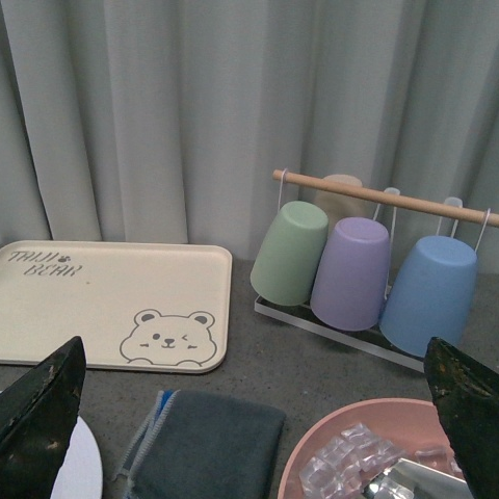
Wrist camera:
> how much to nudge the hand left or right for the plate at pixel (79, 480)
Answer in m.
left by 0.121
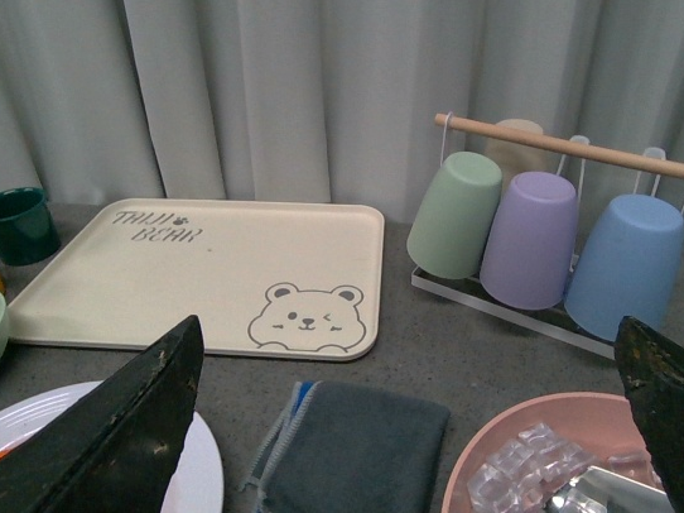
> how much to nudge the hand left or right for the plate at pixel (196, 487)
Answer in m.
left by 0.121
